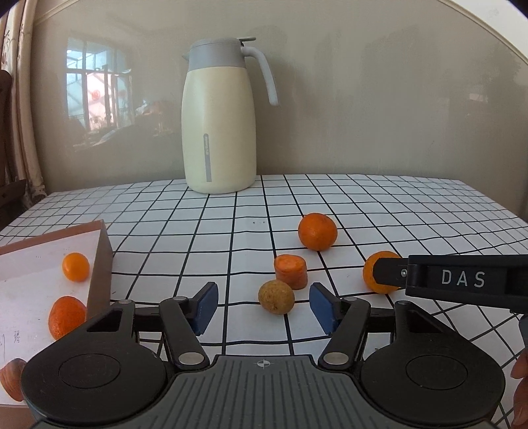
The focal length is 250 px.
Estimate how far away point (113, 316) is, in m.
0.080
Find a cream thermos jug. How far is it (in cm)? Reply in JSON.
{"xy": [218, 137], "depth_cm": 36.7}
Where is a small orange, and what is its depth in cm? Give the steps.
Position in the image: (317, 231)
Endpoints: (298, 231), (337, 231)
Span in pixels = 337 − 298 = 39 px
Real span ≈ 4.2 cm
Depth = focal length × real span / span in pixels = 250 × 4.2 / 39 = 26.9 cm
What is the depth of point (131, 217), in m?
0.340
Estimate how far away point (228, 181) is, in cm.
40.3
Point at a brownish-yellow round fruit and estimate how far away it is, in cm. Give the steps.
Position in the image: (276, 295)
Endpoints: (263, 284), (290, 310)
Span in pixels = √((290 − 263)² + (310 − 284)²) = 37 px
Real span ≈ 2.9 cm
Depth = focal length × real span / span in pixels = 250 × 2.9 / 37 = 19.6 cm
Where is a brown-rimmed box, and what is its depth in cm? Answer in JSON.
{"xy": [98, 280], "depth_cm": 16.5}
